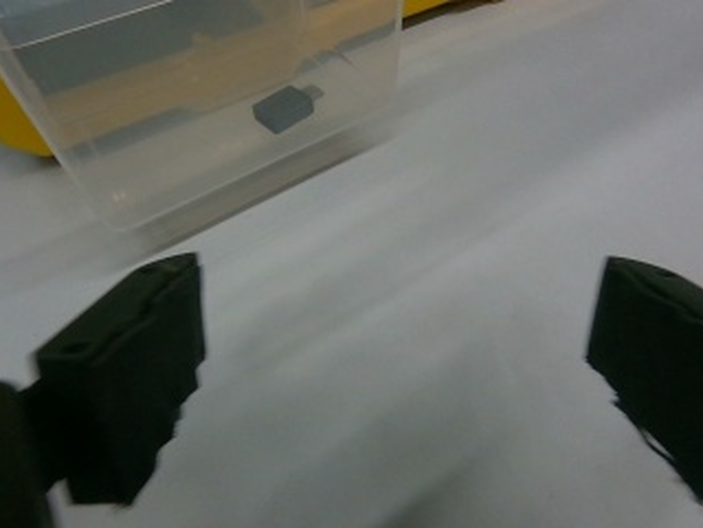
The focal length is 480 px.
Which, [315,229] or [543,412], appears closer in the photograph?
[543,412]

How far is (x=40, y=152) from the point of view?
0.193m

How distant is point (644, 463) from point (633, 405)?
6.3 centimetres

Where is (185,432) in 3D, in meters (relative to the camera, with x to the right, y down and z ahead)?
(-0.048, 0.048, 0.136)

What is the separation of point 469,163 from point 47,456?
0.584 ft

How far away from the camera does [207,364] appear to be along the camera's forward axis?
5.86 inches

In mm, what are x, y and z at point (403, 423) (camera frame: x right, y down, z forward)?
(15, 46, 137)

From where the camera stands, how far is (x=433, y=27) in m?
0.268

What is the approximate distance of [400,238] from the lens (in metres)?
0.177

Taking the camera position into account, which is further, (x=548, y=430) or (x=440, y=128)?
(x=440, y=128)

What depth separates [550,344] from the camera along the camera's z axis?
0.151 meters

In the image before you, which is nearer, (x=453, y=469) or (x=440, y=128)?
(x=453, y=469)

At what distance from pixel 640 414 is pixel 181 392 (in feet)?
0.262

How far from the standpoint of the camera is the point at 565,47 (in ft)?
0.832

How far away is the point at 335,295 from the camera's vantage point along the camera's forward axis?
163mm

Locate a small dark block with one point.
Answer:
(284, 108)

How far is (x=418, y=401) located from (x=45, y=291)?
133mm

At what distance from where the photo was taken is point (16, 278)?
0.170m
